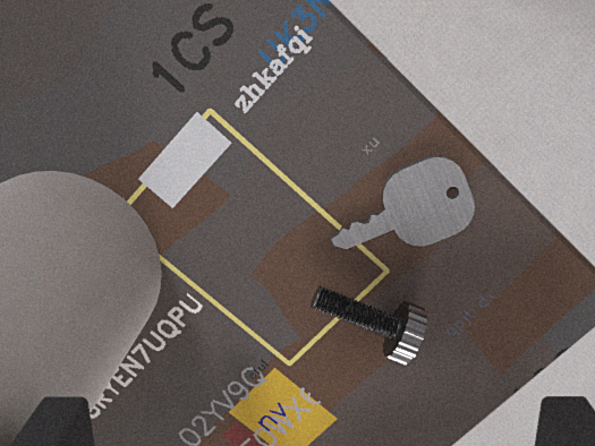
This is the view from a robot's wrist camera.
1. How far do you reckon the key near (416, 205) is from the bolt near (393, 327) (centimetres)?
3.9
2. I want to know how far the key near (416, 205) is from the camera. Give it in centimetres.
18.1
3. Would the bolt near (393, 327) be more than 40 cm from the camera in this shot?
no
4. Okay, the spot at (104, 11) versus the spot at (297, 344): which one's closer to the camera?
spot at (104, 11)
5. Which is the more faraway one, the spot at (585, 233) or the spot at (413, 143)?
spot at (585, 233)
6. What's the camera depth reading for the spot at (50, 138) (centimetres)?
18.3
